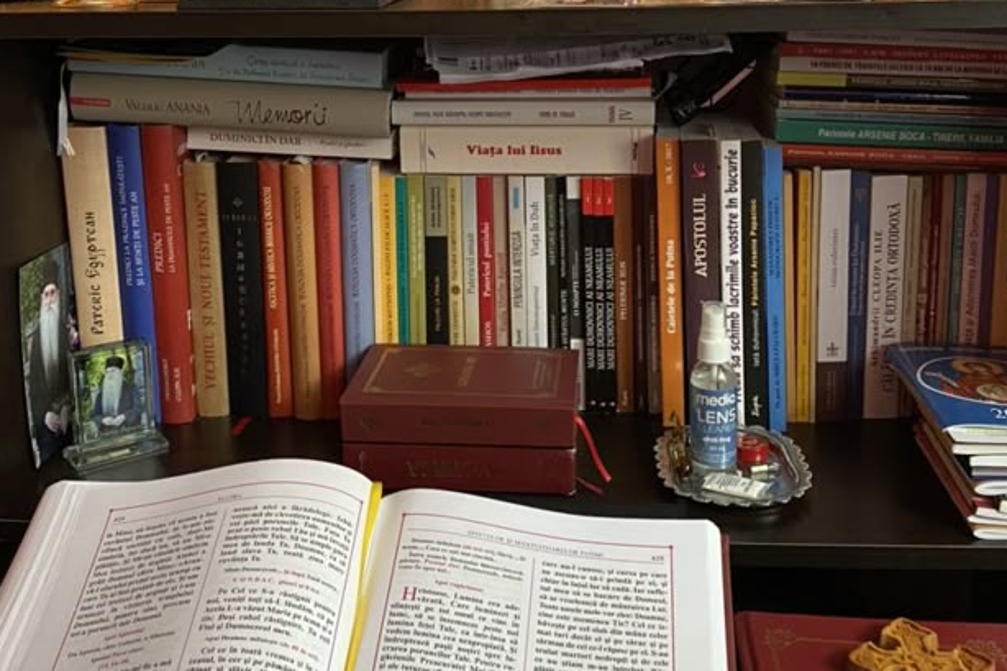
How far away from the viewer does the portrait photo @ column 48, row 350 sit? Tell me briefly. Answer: Estimated at 44.3 inches.
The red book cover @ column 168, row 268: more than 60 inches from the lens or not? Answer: nope
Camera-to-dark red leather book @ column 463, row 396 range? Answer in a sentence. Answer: The dark red leather book @ column 463, row 396 sits about 41.6 inches away.
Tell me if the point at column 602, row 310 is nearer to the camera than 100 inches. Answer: yep
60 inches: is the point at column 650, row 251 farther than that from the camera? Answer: nope
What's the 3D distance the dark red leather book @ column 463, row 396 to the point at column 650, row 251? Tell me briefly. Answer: I'd say 6.5 inches.
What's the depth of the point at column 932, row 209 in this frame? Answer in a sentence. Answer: The camera is 43.7 inches from the point at column 932, row 209.
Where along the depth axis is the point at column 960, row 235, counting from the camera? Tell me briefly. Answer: Around 43.8 inches.
